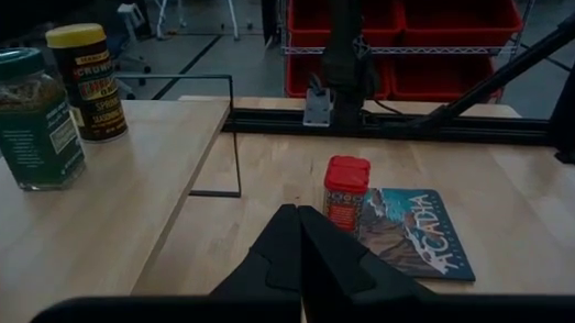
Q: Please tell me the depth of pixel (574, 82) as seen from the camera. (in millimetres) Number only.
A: 593
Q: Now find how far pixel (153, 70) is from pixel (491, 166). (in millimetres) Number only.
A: 3413
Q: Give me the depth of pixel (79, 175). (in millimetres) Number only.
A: 302
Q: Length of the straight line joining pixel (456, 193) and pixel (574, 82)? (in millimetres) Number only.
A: 284
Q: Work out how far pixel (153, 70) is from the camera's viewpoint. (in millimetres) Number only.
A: 3437
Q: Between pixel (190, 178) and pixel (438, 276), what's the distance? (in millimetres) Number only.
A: 284
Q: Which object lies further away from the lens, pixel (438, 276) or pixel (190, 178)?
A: pixel (438, 276)
